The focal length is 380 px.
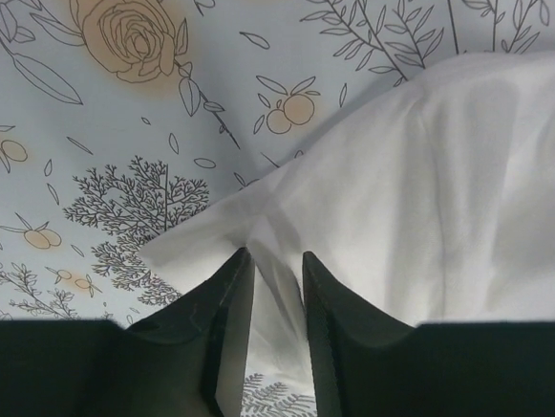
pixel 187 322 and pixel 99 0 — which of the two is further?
pixel 99 0

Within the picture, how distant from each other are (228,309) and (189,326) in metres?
0.015

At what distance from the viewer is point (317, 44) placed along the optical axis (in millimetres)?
105

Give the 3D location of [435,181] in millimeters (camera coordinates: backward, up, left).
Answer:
(-122, 9, -52)

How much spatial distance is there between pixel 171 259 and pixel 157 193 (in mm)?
33

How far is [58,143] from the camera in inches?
4.93

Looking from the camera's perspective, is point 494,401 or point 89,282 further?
point 89,282

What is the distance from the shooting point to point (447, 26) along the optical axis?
101 millimetres

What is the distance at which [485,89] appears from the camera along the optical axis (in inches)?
4.04

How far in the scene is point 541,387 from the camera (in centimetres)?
3.0

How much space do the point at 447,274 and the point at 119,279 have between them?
0.464 ft

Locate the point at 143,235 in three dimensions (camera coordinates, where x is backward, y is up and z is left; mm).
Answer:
(-153, -11, 55)

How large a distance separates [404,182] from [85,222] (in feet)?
0.400

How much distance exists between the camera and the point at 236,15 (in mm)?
100

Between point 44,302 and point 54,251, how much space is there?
0.139 feet

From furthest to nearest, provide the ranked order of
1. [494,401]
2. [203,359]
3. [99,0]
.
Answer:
[99,0] > [203,359] > [494,401]

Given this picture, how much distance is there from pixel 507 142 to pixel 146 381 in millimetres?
115

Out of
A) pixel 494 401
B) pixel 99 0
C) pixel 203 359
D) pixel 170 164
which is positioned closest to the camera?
pixel 494 401

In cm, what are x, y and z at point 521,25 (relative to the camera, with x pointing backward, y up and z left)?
(-10.1, 5.0, -6.6)

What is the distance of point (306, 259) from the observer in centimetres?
12.9

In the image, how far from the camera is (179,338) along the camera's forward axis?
0.063 meters

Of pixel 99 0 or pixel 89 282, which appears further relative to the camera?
pixel 89 282

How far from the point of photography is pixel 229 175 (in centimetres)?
13.3
